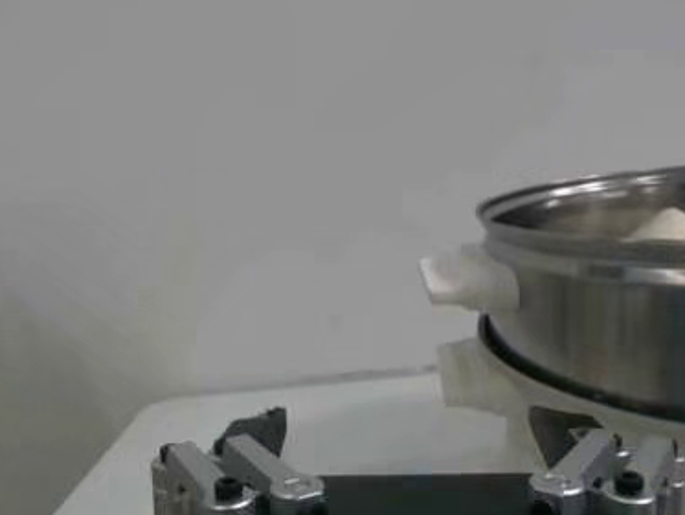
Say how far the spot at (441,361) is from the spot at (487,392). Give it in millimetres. 51
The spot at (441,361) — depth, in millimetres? 364
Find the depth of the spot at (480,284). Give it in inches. 11.8
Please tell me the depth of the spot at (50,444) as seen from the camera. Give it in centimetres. 74.7
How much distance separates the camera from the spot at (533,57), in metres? 0.605
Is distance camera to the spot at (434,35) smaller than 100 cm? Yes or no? Yes
